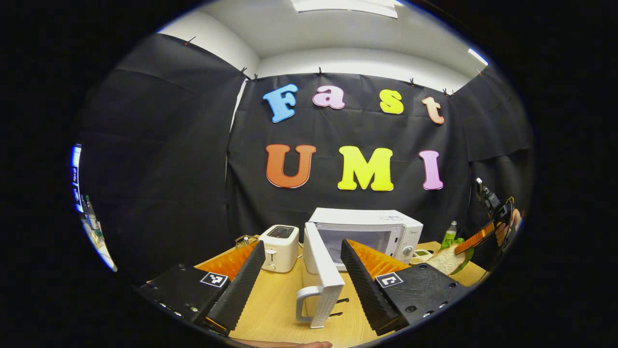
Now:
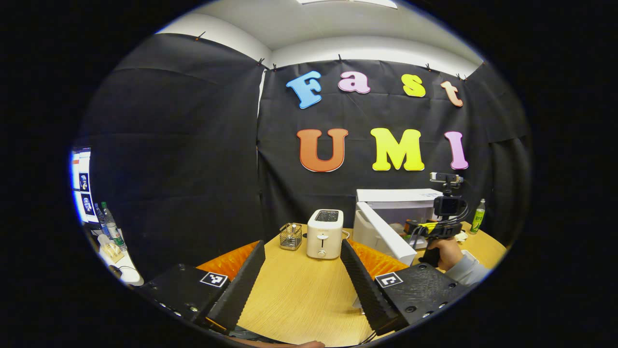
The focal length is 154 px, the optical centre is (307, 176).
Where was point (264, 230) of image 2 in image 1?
[230, 239]
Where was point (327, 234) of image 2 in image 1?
[276, 249]
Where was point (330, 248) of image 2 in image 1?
[279, 262]
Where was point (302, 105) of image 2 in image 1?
[275, 119]
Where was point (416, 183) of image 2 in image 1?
[382, 204]
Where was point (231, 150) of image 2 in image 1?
[201, 159]
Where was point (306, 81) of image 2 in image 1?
[282, 94]
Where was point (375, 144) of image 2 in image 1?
[343, 163]
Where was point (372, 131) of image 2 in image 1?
[341, 149]
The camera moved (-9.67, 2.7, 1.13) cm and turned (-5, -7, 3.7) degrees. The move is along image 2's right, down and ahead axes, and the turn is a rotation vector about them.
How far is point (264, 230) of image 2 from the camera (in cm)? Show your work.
In image 1: (230, 239)
Lens distortion: too large to triangulate
Estimated depth ≈ 100.0 cm
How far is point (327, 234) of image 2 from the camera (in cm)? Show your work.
In image 1: (276, 249)
Lens distortion: too large to triangulate
Estimated depth ≈ 47.0 cm
